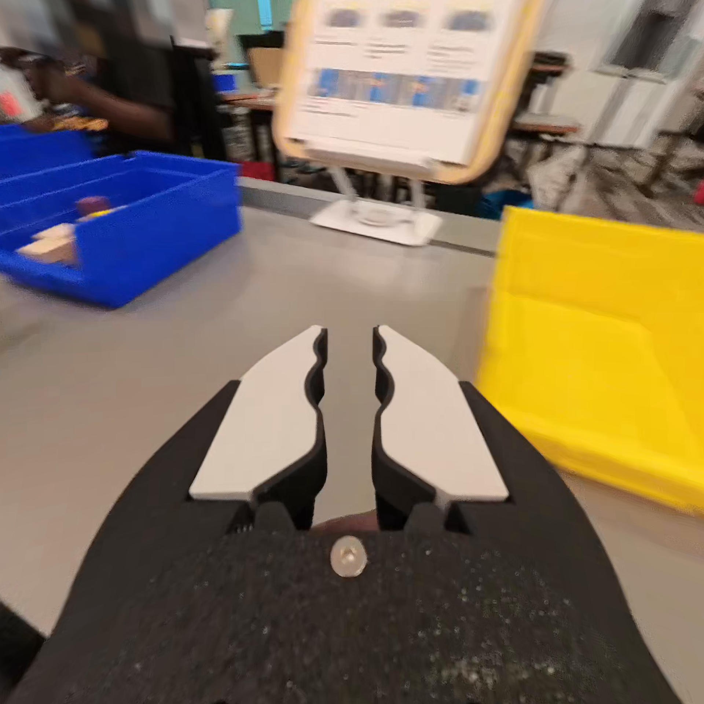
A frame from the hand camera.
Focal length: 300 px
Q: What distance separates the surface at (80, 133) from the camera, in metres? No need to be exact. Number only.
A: 0.79
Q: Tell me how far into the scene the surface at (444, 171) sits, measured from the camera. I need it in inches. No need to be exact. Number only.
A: 16
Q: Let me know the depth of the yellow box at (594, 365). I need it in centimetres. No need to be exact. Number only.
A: 31
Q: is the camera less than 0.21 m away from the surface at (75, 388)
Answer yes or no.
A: No.
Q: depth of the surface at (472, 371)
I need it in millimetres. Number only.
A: 304
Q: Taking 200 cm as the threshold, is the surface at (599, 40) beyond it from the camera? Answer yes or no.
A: Yes.
